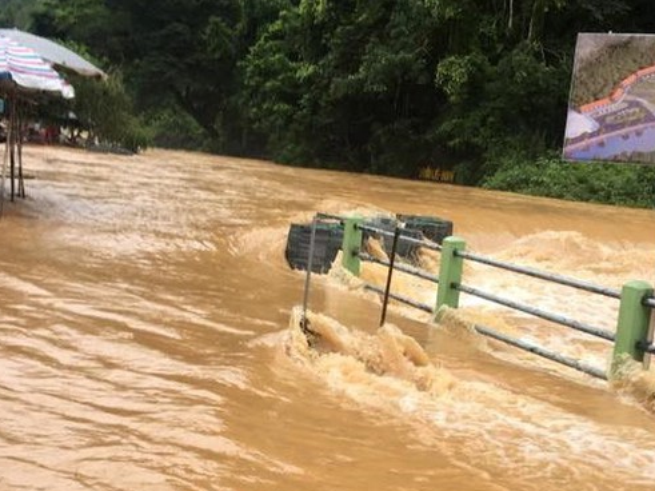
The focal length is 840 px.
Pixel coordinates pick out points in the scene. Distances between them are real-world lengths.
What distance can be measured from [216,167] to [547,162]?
12.5 m

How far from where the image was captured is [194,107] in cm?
5437

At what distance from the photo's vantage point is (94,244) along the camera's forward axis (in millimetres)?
11152

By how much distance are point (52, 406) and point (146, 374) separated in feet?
3.03

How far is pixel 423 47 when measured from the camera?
3144 centimetres

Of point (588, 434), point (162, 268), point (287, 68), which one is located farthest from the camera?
point (287, 68)

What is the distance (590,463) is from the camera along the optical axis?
4771 mm

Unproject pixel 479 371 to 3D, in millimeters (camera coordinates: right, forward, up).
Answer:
(1210, 6715, -1004)

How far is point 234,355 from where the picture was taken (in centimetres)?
640

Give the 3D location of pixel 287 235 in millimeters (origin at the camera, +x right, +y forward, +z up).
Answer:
(-580, 12206, 145)

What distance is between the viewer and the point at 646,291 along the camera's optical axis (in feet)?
19.4

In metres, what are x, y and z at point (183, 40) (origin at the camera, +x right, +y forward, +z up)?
(-8.69, 50.77, 12.34)

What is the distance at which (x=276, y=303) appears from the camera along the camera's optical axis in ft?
28.2

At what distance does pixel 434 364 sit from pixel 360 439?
1.94 metres

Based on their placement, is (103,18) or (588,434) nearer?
(588,434)

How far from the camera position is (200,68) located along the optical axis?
169 feet

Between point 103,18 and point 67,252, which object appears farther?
point 103,18

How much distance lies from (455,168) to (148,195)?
16229mm

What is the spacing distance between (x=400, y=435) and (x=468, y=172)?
2694cm

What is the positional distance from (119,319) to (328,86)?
1168 inches

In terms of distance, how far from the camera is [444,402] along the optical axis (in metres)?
5.66

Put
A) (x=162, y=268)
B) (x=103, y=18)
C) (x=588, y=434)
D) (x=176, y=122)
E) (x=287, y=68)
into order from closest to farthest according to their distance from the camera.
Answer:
(x=588, y=434) → (x=162, y=268) → (x=287, y=68) → (x=103, y=18) → (x=176, y=122)

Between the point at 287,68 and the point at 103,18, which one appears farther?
the point at 103,18
